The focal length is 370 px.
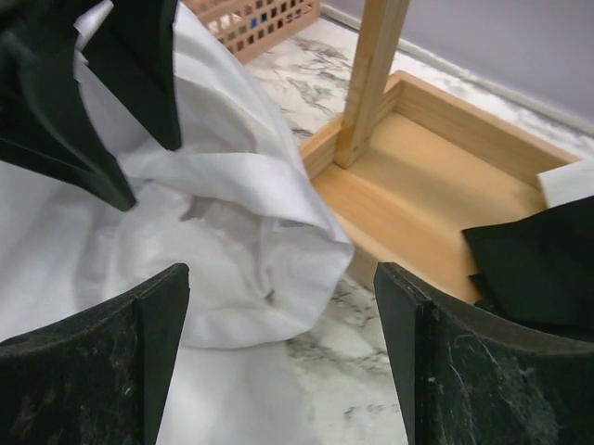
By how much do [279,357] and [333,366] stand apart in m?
0.04

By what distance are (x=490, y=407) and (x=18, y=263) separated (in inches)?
15.11

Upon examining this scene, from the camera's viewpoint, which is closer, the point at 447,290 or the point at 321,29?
the point at 447,290

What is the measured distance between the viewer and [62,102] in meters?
0.14

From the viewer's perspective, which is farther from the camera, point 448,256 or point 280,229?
point 448,256

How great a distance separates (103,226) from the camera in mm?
352

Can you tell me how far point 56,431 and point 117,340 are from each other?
22 mm

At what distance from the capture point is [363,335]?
1.018 feet

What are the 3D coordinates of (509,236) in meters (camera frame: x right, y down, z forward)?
(0.203, 0.012, 0.350)

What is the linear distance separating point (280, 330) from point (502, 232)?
235 millimetres

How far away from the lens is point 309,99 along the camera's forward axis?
18.98 inches

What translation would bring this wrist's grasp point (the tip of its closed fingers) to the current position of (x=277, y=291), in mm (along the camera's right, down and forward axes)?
(-11, 38, 158)

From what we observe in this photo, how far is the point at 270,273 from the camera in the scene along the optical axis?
0.30 meters

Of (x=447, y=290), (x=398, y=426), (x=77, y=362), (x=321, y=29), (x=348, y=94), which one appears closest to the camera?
(x=77, y=362)

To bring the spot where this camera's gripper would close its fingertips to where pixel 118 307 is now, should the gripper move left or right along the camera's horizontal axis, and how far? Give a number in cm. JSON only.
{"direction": "left", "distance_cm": 4.1}

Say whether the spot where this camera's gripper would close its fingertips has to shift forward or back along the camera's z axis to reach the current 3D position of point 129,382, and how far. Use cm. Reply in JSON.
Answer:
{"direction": "back", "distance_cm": 5.6}

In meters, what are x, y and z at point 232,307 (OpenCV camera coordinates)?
(-0.053, 0.066, 0.290)

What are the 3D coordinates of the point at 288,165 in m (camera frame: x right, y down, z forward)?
(-0.008, -0.042, 0.261)

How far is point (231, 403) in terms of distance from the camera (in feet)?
0.86

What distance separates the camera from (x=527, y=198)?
39.3cm

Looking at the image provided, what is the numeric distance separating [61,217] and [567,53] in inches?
23.83

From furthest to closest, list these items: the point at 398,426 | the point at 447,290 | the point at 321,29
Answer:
the point at 321,29, the point at 447,290, the point at 398,426

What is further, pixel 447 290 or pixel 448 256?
pixel 448 256

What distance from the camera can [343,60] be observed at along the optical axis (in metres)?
0.54

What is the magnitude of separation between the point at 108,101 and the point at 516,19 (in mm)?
498

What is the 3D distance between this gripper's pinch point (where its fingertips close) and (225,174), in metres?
0.13

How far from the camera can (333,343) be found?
306 millimetres
